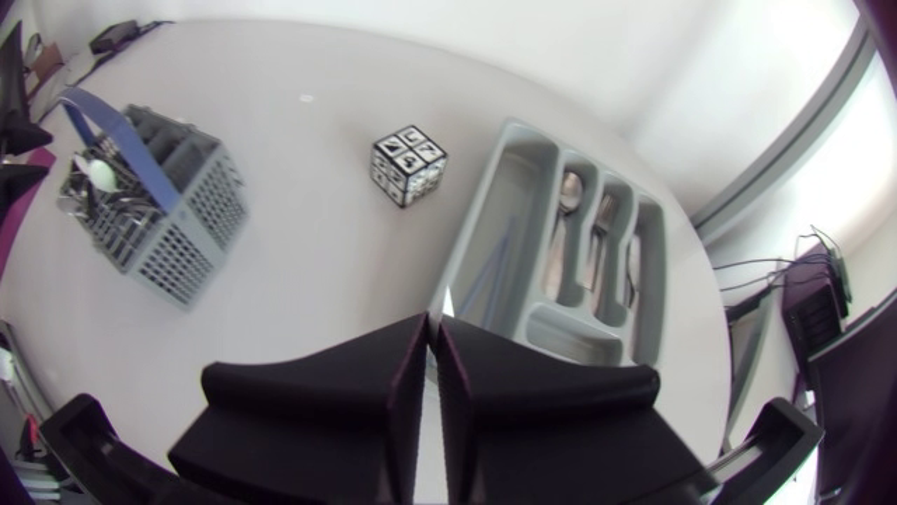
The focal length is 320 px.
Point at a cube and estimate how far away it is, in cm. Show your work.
Pixel: (409, 159)
Edge pixels: (382, 189), (430, 140)
Size in the image = sqrt((430 - 382)^2 + (189 - 140)^2) = 69 px
Actual size ≈ 7.9 cm
Depth = focal length * actual size / size in the image = 320 * 7.9 / 69 = 36.6 cm
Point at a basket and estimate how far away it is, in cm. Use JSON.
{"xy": [163, 225], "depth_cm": 18.4}
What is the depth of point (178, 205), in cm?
19.6
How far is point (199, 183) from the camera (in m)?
0.218
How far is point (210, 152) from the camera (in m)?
0.240
